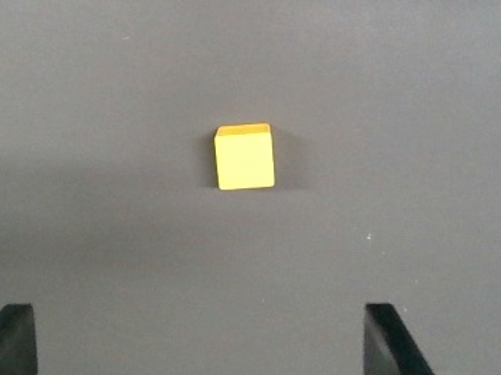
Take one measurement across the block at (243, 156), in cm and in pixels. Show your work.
Real size ≈ 5.2 cm
Opposite edges: (215, 158), (274, 155)
Size in the image = √((274 - 215)² + (158 - 155)²) = 59 px
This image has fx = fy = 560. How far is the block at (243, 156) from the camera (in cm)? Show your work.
Distance from the camera = focal length × real size / size in the image = 560 × 5.2 / 59 = 49.4 cm
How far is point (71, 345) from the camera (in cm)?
58.9
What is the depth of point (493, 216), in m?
0.549
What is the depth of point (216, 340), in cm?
58.2
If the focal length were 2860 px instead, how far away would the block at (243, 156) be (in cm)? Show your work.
Distance from the camera = focal length × real size / size in the image = 2860 × 5.2 / 59 = 252.1 cm
